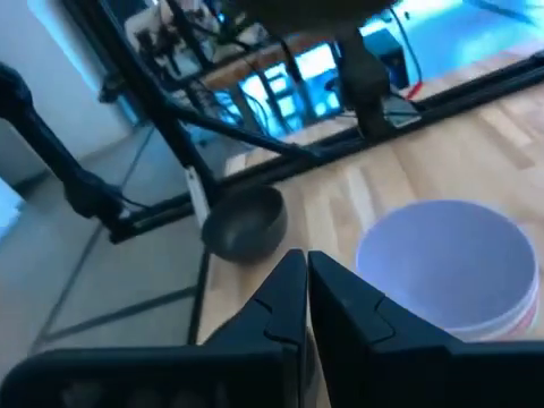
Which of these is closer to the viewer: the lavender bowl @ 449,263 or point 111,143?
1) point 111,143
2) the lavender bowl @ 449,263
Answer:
2)
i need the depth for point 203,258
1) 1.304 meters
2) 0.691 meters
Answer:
2)
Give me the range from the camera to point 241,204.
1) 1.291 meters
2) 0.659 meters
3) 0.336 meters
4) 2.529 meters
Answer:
2)
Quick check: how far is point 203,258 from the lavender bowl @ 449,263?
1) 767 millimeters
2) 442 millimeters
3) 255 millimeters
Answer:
2)
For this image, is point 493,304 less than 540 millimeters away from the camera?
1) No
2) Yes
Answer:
2)
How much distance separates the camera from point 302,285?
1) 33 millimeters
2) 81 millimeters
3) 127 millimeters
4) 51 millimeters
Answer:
2)
